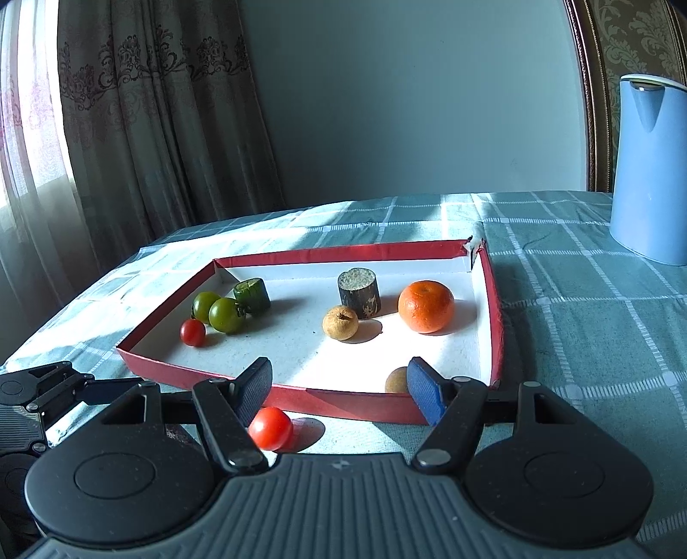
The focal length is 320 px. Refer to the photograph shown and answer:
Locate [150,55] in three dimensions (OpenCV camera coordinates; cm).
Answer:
(-64.5, -78.5, 74.2)

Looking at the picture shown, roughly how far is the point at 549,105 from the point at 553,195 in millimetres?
475

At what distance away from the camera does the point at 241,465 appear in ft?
0.174

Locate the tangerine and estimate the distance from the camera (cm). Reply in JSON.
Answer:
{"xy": [426, 306], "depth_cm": 23.2}

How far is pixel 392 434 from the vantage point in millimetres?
175

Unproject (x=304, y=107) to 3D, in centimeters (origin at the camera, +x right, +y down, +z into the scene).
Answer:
(-13.9, -70.5, 112.9)

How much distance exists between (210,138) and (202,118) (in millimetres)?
96

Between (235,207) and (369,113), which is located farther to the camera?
(235,207)

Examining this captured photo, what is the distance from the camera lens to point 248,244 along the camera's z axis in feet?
1.709

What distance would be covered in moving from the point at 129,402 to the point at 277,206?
1.407m

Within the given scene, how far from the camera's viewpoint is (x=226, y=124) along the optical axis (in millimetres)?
1116

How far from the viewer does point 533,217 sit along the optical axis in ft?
1.342

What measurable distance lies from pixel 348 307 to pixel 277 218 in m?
0.423

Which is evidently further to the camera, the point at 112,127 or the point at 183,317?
the point at 112,127

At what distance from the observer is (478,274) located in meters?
0.278

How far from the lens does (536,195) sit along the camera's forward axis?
50.5 cm

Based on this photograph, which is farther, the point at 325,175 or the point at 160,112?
the point at 325,175

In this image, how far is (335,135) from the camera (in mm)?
1134
